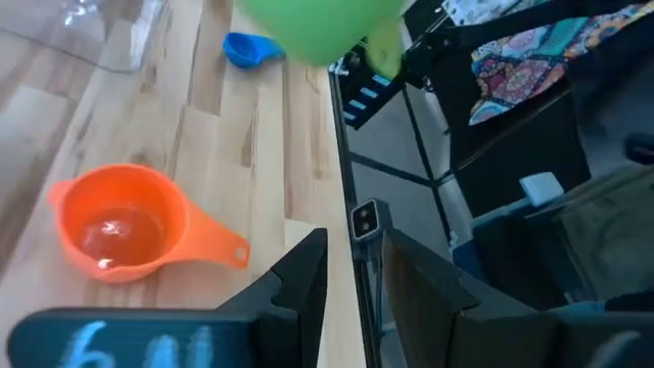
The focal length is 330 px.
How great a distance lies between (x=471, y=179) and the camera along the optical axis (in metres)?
2.348

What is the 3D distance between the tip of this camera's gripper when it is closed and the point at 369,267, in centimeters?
32.5

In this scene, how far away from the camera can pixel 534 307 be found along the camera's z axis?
112.6 cm

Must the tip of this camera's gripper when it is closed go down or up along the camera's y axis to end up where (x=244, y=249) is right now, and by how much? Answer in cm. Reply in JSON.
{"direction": "down", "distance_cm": 3.7}

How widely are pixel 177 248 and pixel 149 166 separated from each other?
120mm

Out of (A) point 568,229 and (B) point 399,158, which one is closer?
(A) point 568,229

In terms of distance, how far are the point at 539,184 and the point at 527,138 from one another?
109.8 centimetres

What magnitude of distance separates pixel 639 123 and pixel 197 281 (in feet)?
6.693

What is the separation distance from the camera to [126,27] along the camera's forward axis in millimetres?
392

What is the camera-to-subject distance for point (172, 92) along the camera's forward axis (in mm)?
386

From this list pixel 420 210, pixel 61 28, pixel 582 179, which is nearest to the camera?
pixel 61 28

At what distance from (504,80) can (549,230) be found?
4.850 ft

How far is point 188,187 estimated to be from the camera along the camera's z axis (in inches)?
13.39

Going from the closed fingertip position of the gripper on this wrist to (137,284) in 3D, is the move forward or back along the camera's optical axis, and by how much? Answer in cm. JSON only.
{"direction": "forward", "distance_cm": 16.2}

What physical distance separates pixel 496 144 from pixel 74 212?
7.936 feet

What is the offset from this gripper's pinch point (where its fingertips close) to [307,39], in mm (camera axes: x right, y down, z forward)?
(-18, -70, 5)

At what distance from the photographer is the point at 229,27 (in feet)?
1.663

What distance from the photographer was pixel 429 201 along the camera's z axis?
2.207 metres

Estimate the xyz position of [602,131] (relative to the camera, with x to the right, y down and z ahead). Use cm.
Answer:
(140.3, -28.5, 168.0)

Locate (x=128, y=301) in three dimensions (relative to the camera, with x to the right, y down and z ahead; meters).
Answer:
(-0.161, 0.091, 0.263)

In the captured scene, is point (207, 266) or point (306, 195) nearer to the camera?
point (207, 266)

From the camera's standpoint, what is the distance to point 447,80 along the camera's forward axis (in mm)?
2971

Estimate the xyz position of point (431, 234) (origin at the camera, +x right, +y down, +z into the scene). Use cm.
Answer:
(63.1, 29.3, 203.3)

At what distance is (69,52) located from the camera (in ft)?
1.100

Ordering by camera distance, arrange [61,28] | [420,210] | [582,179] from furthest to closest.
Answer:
[420,210], [582,179], [61,28]

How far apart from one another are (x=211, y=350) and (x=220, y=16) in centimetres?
56.8

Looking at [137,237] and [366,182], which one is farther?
[366,182]
